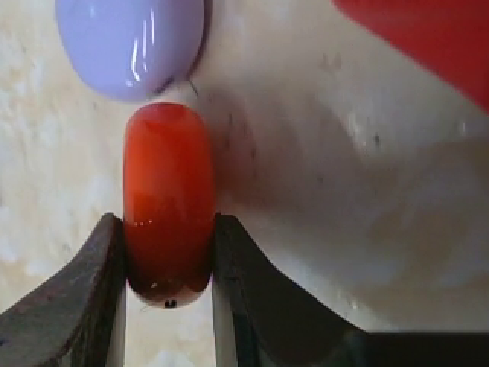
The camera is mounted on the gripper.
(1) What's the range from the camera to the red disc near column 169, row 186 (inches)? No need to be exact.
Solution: Approx. 5 inches
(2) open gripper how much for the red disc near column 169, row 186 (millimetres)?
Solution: Approx. 20 millimetres
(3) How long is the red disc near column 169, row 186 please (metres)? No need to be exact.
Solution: Approx. 0.05 metres
